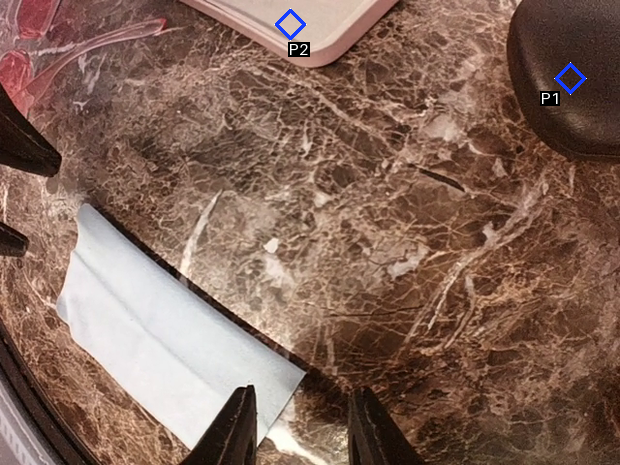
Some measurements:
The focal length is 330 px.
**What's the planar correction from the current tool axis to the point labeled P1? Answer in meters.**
0.080m right / 0.099m up

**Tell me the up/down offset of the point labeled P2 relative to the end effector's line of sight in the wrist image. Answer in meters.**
0.115m up

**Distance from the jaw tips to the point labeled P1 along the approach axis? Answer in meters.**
0.020m

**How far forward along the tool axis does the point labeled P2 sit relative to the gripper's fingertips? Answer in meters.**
0.087m

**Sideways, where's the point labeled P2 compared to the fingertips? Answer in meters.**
0.005m left

